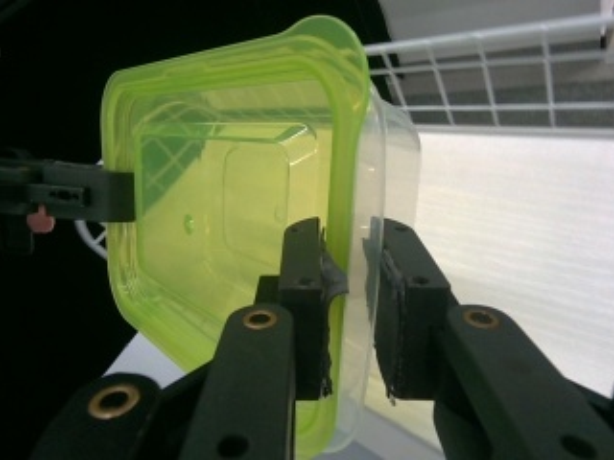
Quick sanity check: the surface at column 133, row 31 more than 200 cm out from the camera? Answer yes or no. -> no
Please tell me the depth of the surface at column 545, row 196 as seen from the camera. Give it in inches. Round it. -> Close to 7 in.
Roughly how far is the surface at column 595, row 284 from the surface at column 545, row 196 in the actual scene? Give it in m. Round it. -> Around 0.04 m.
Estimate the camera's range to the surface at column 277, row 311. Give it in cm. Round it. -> It's 7 cm away.
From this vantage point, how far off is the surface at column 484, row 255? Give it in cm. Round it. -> Maybe 17 cm.
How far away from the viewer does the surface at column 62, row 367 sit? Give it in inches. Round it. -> I'd say 45 in.
